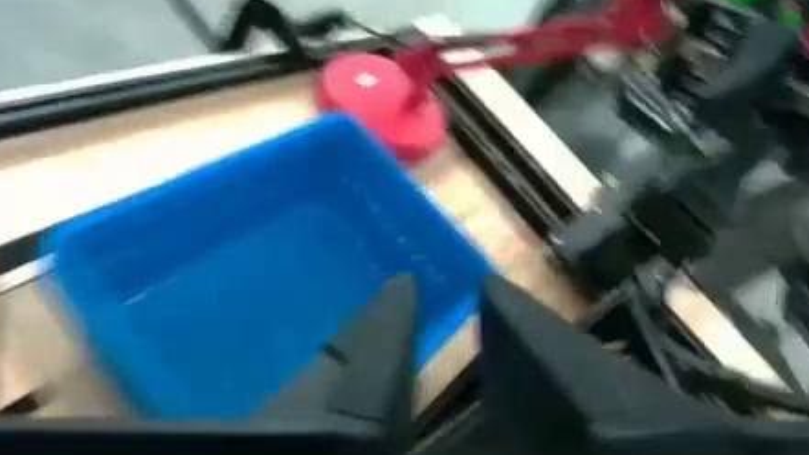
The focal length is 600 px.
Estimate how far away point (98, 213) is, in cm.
20.3
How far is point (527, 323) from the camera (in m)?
0.081
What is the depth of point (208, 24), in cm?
191.5
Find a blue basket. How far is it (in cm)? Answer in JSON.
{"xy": [219, 270], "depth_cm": 26.9}
